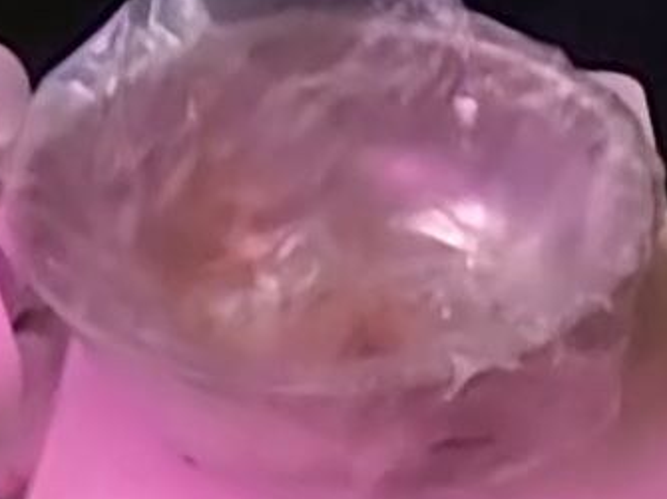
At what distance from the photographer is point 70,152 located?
0.613m

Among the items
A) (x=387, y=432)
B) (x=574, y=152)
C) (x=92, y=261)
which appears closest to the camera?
(x=387, y=432)

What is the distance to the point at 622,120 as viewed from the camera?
1.990 feet

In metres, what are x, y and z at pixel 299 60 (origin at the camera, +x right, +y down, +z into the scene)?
(-0.015, -0.084, 0.681)

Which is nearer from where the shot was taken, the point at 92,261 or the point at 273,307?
the point at 92,261

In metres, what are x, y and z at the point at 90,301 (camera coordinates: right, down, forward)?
(-0.082, 0.018, 0.526)

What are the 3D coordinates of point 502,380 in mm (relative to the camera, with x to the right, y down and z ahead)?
(55, 43, 496)

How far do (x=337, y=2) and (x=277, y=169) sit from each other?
7.9cm

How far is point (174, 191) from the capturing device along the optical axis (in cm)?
65.8

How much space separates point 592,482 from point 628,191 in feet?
0.391

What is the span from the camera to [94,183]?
62.1 cm

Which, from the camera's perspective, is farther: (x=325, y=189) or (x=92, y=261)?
(x=325, y=189)

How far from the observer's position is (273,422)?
50.1 cm

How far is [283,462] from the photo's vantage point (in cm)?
50.9

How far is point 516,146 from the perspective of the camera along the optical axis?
0.653 m

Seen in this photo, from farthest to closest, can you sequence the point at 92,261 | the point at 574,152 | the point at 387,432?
the point at 574,152 → the point at 92,261 → the point at 387,432

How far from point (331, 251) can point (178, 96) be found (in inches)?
3.69

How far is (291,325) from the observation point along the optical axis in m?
0.635

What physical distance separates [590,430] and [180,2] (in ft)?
0.883

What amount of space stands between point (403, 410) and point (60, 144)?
19.7 cm

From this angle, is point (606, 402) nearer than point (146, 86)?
Yes

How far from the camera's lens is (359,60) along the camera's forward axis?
679mm

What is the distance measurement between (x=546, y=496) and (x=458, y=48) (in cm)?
22.8
